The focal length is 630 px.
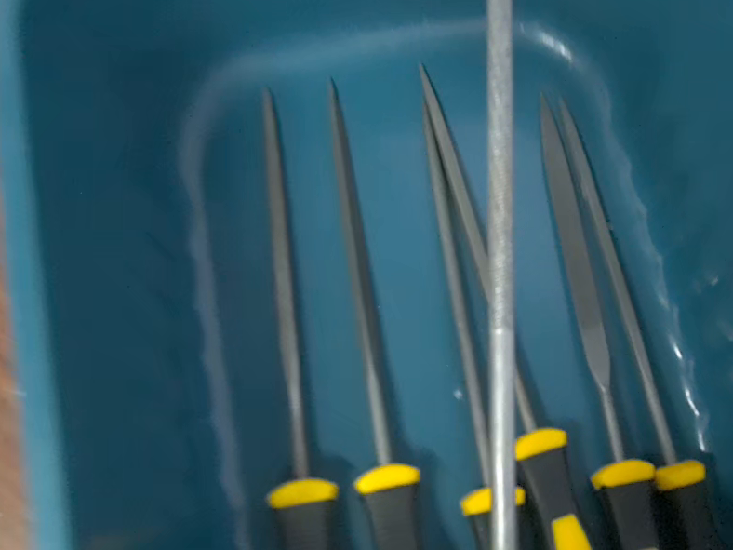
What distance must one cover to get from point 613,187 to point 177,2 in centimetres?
13.2

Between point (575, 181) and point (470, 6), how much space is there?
6.1cm

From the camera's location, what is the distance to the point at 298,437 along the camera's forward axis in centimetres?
17.6

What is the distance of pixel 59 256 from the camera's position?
5.27 inches

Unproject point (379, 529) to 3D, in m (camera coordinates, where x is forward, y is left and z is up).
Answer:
(0.160, -0.004, -0.062)

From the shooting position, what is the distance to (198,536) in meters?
0.157

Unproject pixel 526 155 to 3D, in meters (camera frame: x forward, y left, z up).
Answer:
(0.201, -0.053, 0.035)

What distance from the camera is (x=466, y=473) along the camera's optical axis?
0.573 ft

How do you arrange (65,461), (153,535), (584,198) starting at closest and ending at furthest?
(65,461), (153,535), (584,198)

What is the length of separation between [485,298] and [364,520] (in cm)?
6.9

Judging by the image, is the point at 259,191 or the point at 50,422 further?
the point at 259,191

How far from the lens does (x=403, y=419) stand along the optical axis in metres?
0.181

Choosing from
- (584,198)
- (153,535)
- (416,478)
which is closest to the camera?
(153,535)

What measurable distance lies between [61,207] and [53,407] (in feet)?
0.133

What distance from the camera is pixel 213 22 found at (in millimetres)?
191

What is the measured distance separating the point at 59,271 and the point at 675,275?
0.155 m

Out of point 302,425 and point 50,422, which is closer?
point 50,422

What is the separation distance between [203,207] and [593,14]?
12.8 cm

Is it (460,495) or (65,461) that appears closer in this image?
(65,461)

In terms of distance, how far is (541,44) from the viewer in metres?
0.204

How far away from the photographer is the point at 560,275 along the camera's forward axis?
0.626 feet

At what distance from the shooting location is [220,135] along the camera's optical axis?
209 mm

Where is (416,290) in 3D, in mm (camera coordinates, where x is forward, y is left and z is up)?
(194, -17, -5)
